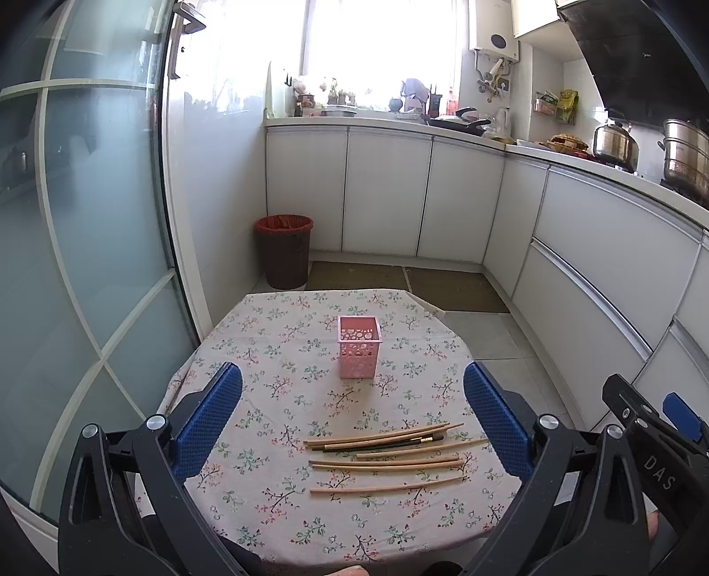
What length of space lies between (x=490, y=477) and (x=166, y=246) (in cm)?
71.4

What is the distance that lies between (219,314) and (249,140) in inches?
28.50

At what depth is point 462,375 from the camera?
529 millimetres

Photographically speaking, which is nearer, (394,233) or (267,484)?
(267,484)

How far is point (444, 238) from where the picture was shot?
4.592ft

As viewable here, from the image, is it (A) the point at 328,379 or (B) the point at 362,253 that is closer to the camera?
(A) the point at 328,379

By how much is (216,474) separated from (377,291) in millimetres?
602

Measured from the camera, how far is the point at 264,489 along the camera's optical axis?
0.998 ft

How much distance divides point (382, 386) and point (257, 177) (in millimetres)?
1082

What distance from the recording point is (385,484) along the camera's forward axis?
13.04 inches

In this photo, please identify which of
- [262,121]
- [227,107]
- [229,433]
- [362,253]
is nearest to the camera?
[229,433]

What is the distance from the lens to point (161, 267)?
434 millimetres

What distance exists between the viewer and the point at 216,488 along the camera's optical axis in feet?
0.936

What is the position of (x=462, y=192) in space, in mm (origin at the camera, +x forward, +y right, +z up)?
(1257, 548, 494)

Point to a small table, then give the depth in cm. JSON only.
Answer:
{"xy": [266, 496], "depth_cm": 29.5}

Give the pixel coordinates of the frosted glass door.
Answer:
(88, 222)

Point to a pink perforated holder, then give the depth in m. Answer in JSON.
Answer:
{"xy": [359, 341], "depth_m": 0.465}

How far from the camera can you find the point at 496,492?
30.0 cm

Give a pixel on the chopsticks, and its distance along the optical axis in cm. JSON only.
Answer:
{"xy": [392, 453], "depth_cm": 37.4}

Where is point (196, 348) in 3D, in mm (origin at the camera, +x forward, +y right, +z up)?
(569, -379, -139)

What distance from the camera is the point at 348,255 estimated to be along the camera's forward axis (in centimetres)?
147.7
